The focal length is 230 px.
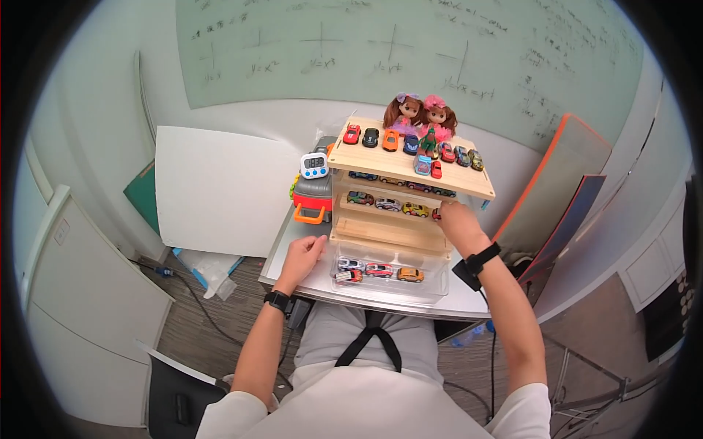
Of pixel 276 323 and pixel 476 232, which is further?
pixel 276 323

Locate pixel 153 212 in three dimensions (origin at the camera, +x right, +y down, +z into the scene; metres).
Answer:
(-1.105, -0.106, 0.843)

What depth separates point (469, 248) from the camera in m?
0.357

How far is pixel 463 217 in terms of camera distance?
385mm

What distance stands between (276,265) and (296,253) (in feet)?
0.298

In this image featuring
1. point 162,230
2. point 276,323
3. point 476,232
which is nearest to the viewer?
point 476,232

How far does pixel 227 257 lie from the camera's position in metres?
1.192

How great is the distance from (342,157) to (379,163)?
0.227 ft

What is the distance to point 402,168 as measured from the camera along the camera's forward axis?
38.6cm

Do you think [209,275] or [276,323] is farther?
[209,275]

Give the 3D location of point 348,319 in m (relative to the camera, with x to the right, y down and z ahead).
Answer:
(-0.025, 0.243, 0.593)

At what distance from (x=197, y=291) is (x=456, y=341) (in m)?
1.473

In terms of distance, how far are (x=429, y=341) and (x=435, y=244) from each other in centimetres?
28.1

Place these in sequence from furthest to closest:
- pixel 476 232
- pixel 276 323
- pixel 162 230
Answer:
pixel 162 230, pixel 276 323, pixel 476 232

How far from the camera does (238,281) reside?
3.718 feet

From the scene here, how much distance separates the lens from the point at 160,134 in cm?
68.6

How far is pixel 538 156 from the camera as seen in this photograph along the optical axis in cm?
78.5

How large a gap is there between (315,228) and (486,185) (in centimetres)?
42.2

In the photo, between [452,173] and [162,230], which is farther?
[162,230]

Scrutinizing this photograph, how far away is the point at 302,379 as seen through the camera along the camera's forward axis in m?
0.425

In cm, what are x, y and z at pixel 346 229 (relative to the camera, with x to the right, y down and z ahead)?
(-2.6, -0.5, 54.3)

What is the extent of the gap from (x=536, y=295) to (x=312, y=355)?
59.69 inches

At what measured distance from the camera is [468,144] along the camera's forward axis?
1.534 ft
